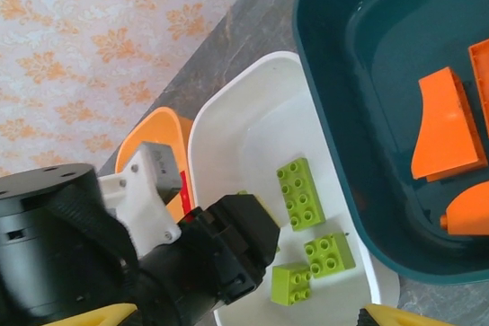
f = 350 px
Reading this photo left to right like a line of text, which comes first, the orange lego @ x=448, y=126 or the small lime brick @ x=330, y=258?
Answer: the small lime brick
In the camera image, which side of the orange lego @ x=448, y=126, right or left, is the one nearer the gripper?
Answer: left
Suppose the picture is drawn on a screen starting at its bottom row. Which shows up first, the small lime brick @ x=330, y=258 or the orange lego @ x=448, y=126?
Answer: the small lime brick
